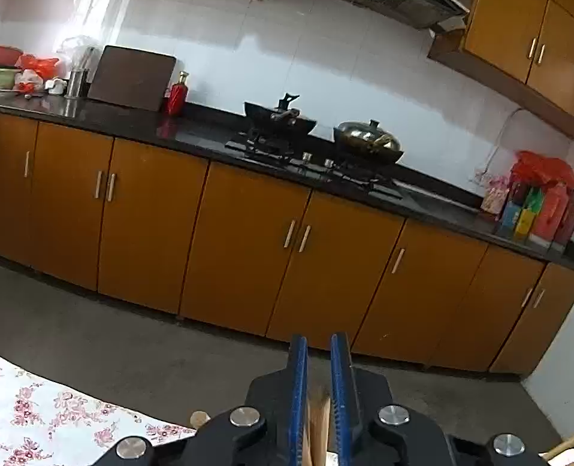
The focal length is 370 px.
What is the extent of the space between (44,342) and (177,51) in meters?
1.42

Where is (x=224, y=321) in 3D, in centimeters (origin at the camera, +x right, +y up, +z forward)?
(-25.7, -35.8, 147.0)

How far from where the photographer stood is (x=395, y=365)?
163.6 centimetres

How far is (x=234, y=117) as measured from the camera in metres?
1.71

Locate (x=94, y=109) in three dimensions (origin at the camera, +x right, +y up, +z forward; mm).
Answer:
(-845, 540, 1396)

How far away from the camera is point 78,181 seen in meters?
1.24

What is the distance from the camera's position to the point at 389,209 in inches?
51.91

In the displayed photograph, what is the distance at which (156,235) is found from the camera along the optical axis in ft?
4.36

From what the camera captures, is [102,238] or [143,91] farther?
[143,91]

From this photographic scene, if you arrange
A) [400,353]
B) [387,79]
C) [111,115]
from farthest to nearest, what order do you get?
[387,79], [400,353], [111,115]

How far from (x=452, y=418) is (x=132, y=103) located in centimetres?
206.5

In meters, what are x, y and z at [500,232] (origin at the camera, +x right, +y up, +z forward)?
(0.990, 0.014, 1.524)

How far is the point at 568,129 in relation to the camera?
5.223 ft

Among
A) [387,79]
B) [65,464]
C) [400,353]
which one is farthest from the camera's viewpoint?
[387,79]

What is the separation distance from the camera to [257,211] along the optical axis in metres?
1.31

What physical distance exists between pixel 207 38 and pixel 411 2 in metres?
0.95

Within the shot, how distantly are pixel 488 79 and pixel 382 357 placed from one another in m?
1.48

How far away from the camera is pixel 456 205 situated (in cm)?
177.6

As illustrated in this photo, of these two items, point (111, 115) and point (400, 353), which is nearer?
point (111, 115)

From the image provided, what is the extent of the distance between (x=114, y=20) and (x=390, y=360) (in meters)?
2.23

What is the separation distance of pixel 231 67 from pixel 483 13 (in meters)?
1.19

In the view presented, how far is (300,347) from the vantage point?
11.0 cm
